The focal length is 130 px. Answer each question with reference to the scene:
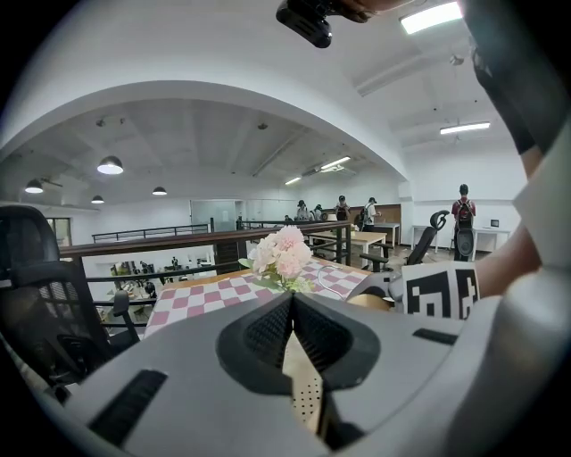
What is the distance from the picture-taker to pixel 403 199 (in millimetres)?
3436

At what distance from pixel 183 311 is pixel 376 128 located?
3.52 meters

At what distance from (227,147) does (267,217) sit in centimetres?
317.0

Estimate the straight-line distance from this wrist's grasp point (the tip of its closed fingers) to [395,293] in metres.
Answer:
0.12

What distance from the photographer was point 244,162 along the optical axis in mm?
4865

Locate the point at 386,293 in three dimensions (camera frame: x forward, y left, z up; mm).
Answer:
(157, -142, -94)

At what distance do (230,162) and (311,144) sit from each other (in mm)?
3110

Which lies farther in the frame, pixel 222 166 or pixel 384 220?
pixel 222 166

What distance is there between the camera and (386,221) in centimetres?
401.6

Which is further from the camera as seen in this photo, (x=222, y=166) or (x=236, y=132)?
(x=222, y=166)

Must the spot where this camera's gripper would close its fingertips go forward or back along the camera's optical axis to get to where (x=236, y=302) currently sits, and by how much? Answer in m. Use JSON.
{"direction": "forward", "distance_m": 0.366}

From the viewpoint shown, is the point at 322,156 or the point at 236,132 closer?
the point at 236,132

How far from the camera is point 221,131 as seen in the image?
2.92 meters

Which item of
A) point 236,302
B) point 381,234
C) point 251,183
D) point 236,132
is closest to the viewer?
point 236,302

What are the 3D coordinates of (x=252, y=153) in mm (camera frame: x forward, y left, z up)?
(4279, 1254, 2583)

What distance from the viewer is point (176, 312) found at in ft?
1.17

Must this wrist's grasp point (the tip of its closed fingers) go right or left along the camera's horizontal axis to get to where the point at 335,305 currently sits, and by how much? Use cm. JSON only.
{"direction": "right", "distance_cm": 2.4}

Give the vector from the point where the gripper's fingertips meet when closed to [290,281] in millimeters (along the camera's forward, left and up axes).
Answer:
(142, 3, -52)

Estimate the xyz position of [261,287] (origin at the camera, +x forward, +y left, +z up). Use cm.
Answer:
(59.6, 12.3, -28.3)

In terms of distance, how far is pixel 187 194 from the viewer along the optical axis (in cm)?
440.0

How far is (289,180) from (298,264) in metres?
6.41

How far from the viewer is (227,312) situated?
0.215 ft

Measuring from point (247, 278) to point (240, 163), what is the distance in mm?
5319

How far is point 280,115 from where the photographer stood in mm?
1163

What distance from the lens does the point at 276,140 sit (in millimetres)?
3600

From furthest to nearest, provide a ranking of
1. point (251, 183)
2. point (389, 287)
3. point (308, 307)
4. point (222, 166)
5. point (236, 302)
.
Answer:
1. point (251, 183)
2. point (222, 166)
3. point (236, 302)
4. point (389, 287)
5. point (308, 307)

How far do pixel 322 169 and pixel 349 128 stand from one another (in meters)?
3.11
